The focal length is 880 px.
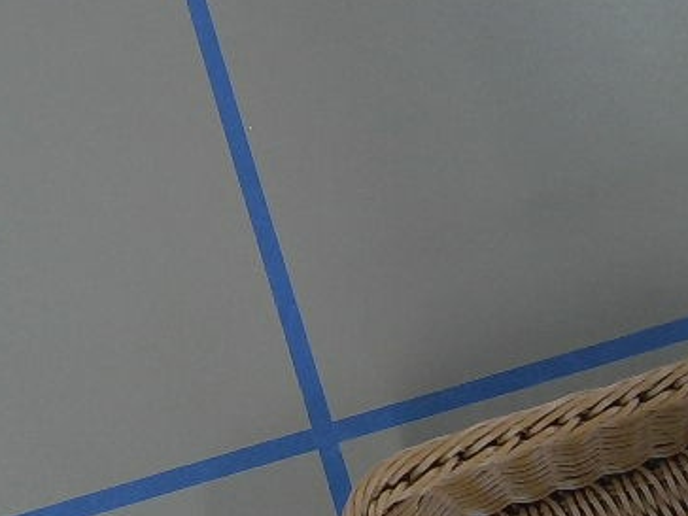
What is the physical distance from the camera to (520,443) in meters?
0.334

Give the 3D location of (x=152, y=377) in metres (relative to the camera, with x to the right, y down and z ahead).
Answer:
(-0.092, 0.057, 0.414)

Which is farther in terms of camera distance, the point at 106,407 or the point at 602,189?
the point at 602,189

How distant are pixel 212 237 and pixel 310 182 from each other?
5.6 centimetres

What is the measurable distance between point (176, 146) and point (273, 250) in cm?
7.5

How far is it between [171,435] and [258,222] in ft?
0.370

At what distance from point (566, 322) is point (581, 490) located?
0.080m

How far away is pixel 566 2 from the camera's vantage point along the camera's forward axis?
18.38 inches

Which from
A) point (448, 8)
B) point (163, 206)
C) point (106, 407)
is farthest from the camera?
point (448, 8)

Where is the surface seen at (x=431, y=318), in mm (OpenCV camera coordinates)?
(42, 29, 421)

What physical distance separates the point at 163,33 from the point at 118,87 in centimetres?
3.8

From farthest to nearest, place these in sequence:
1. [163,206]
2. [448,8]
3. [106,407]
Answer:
[448,8] → [163,206] → [106,407]

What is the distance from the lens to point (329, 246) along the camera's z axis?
16.99 inches

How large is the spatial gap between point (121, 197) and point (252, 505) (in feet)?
0.546

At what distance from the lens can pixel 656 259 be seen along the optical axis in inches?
16.88

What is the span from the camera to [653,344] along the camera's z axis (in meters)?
0.417

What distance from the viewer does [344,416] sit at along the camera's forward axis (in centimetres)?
40.8

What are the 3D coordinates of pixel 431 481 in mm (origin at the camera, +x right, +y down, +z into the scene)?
(33, 84, 330)

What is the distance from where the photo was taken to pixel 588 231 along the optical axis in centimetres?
43.3

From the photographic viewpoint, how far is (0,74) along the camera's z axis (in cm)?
45.9

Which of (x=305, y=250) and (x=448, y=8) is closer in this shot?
(x=305, y=250)

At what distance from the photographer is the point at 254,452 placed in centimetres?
40.2
